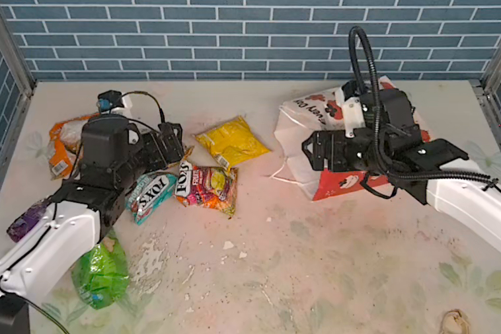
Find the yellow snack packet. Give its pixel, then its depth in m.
(233, 140), 1.086 m
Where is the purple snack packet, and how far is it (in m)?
(23, 223), 0.928 m
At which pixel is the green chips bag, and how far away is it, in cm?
(105, 267), 80.5 cm
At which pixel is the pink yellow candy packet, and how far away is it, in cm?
(215, 186), 97.1 cm
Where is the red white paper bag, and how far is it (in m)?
(302, 114), 0.981 m
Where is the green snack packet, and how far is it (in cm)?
(147, 192), 97.9 cm
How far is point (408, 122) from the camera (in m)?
0.672
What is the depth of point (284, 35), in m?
1.177
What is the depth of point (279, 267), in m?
0.931
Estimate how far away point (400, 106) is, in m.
0.666
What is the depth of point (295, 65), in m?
1.251
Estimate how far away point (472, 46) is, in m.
1.208
